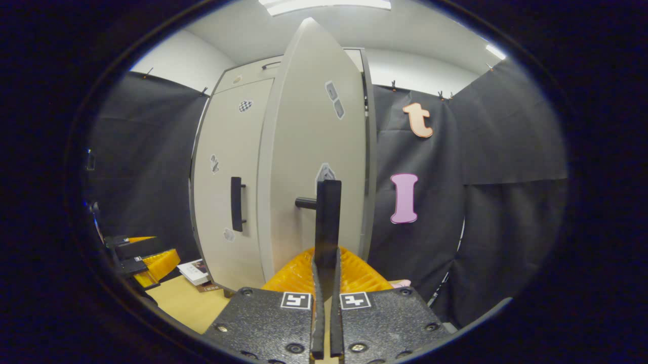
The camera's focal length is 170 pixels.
- From the viewpoint of this shot, is the point at (441, 99) under 2000 millimeters away? Yes or no?
- Yes.
- Next: the point at (411, 215) or the point at (219, 161), which is closer to the camera?
- The point at (219, 161).
- How far off is the point at (453, 142) from whoever took this picture?
- 754 millimeters.
- camera to the point at (453, 195) distance pls
- 756 millimeters.
- Is the point at (422, 150) less than 1500 millimeters from the camera? Yes or no?
- Yes.
